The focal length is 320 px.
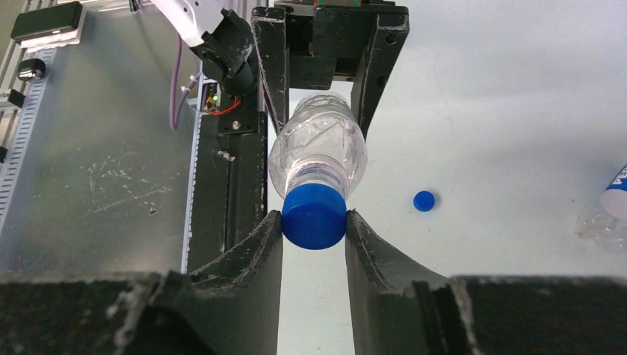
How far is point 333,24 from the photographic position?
0.211 metres

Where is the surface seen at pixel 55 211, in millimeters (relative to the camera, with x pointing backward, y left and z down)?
(-547, 454, 58)

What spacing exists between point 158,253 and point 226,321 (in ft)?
1.654

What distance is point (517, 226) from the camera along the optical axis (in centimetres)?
45.6

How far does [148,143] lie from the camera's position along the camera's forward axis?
0.574 m

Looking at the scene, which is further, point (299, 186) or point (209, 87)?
point (209, 87)

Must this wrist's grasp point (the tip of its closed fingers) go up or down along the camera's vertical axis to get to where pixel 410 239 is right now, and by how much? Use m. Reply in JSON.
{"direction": "down", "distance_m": 0.073}

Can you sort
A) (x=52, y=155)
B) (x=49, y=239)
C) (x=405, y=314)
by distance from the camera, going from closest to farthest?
(x=405, y=314) → (x=49, y=239) → (x=52, y=155)

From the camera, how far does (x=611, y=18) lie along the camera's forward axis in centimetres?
56.0

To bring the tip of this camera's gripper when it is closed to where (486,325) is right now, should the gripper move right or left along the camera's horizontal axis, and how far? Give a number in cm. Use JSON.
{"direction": "right", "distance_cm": 1.8}

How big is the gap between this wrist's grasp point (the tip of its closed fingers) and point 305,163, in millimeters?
28

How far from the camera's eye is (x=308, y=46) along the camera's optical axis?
0.769 ft

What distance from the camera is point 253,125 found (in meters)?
0.555

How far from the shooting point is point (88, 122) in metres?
0.608

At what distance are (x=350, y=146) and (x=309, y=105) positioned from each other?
3.9cm

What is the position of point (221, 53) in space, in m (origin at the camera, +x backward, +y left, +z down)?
(-0.462, 0.138, -0.181)

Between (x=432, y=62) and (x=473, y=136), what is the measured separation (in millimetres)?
158

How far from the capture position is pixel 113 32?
2.256 ft

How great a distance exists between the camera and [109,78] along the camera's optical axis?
640 millimetres

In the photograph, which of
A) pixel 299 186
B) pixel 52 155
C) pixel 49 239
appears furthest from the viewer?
pixel 52 155

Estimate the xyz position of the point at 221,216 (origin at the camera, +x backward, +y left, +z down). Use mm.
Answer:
(-508, 151, 61)

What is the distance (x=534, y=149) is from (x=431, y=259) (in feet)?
0.791

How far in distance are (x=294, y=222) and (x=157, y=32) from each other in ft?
2.330

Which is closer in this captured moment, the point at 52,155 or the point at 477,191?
the point at 477,191

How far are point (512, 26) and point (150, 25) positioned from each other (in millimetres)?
727

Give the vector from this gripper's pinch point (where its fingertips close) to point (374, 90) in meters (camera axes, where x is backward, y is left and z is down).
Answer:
(-0.083, -0.043, -0.082)

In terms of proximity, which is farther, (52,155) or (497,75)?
(52,155)
